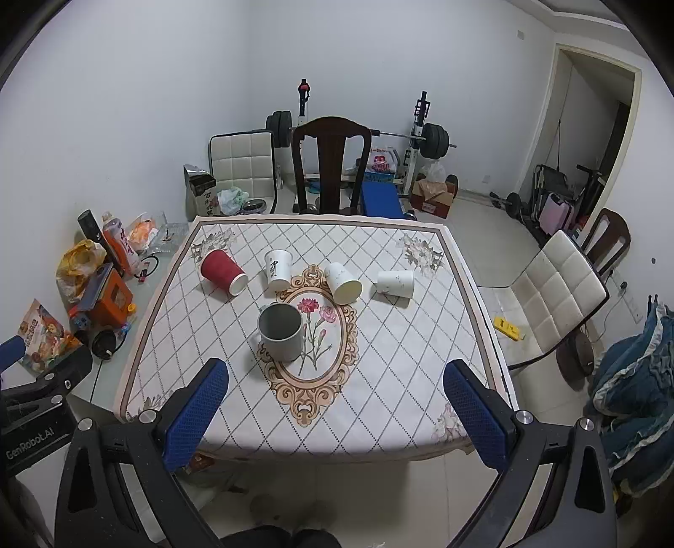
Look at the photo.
I need the depth offset of the spot at <188, 179> relative to the spot at <295, 422>, please. [meters] about 0.662 meters
Please report the distance between the lens and the spot at <448, 293>. [meters] about 0.661 meters
How far does the spot at <315, 72> lie from the point of view of this shot, in meters? about 1.642 meters
Tell me how far into the scene the spot at <137, 408> sits, measured from the camera. [meters] about 0.396 meters
what's the real distance the spot at <482, 261> to the spot at <295, 422>
[meters] about 1.966 meters
